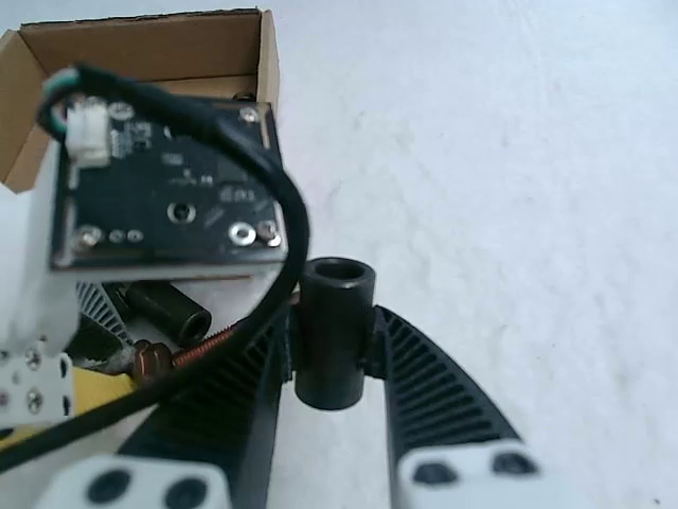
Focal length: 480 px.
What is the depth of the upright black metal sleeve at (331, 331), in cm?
13.5
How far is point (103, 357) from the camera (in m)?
0.181
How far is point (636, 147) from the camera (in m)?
0.274
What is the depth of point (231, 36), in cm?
27.5
